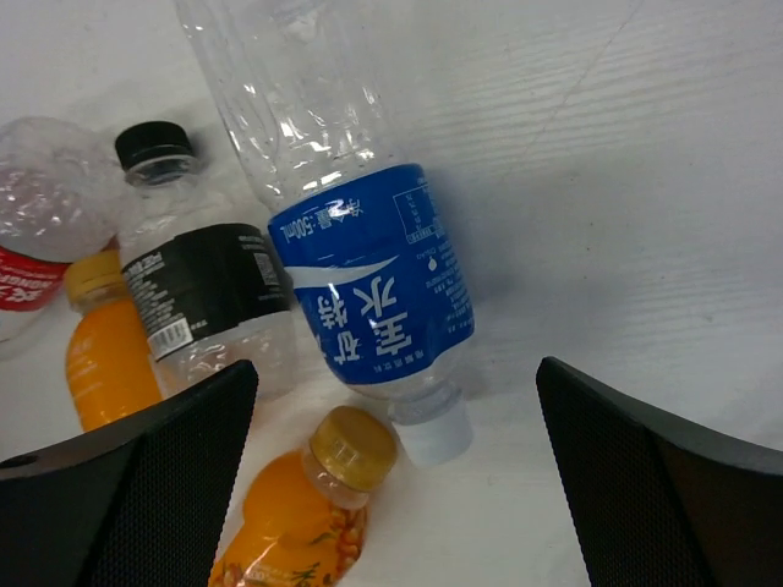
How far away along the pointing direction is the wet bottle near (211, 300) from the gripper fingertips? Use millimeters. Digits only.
41
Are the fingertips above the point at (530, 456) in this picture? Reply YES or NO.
YES
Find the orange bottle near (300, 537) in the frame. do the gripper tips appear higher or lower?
higher
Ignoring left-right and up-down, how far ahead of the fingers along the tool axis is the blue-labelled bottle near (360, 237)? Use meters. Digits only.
0.037
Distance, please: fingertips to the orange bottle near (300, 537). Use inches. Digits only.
4.5
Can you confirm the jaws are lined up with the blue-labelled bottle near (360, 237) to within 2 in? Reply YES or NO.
YES
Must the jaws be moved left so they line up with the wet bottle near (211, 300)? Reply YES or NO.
YES
